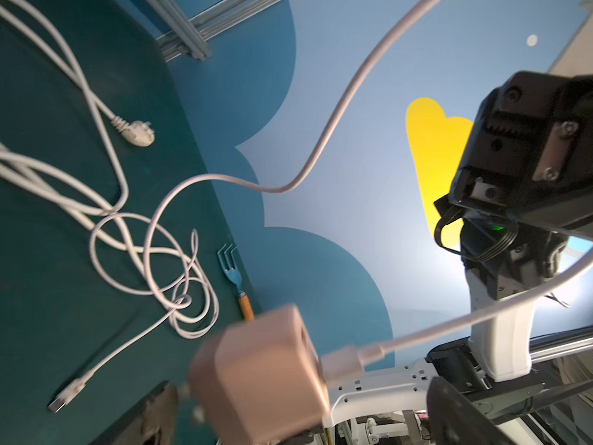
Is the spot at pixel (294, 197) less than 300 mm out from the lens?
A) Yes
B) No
B
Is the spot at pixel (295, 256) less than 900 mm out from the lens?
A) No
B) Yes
B
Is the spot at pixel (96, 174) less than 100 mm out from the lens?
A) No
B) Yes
A
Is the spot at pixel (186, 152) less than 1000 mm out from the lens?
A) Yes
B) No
A
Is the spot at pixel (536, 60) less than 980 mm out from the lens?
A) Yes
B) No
A
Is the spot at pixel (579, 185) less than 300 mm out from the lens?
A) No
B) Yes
B
